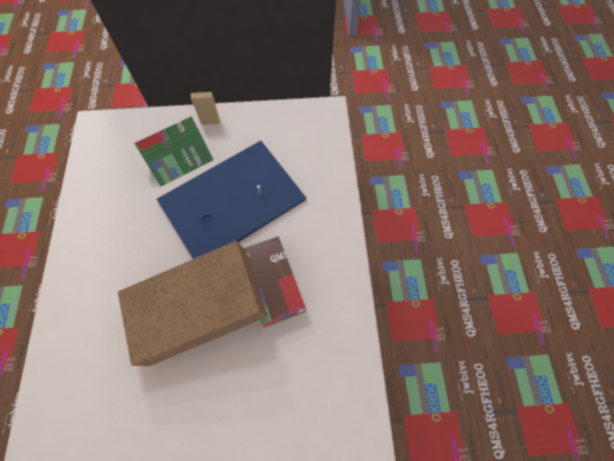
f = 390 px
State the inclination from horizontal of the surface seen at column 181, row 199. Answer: 0 deg
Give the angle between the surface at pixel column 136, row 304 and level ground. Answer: 10 deg
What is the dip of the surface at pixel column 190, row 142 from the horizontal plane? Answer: 54 deg
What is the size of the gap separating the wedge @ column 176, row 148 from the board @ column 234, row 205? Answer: 0.7 in
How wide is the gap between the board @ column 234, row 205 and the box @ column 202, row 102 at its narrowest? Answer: 3.3 in
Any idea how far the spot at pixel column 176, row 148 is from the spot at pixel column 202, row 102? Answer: 3.8 in
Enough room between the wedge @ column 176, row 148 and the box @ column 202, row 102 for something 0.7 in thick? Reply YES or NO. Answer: YES
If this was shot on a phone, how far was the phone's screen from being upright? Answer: 66 deg
